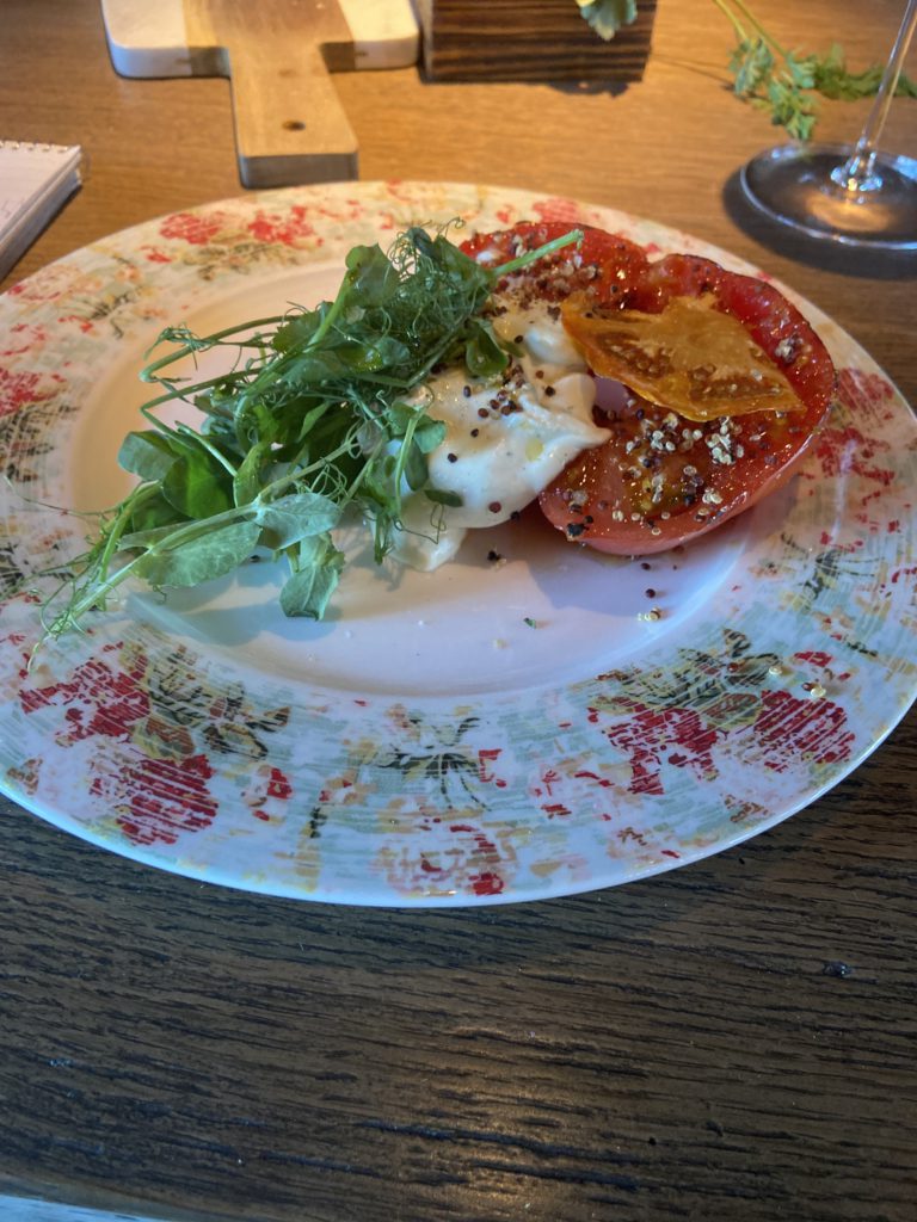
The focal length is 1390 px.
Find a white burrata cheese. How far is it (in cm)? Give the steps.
Position in the image: (502, 434)
Edge pixels: (416, 566), (565, 332)
Size in the image = sqrt((565 - 416)^2 + (566 - 332)^2) = 277 px
True size ≈ 7.8 cm
Depth = focal length * true size / size in the image = 1390 * 7.8 / 277 = 39.1 cm
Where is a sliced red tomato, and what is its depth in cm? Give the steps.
Position in the image: (688, 454)
Edge pixels: (599, 549), (791, 304)
Size in the image = sqrt((791 - 599)^2 + (549 - 304)^2) = 311 px
True size ≈ 8.6 cm
Depth = focal length * true size / size in the image = 1390 * 8.6 / 311 = 38.4 cm
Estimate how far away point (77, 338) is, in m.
0.43
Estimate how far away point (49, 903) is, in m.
0.32
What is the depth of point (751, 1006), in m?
0.31
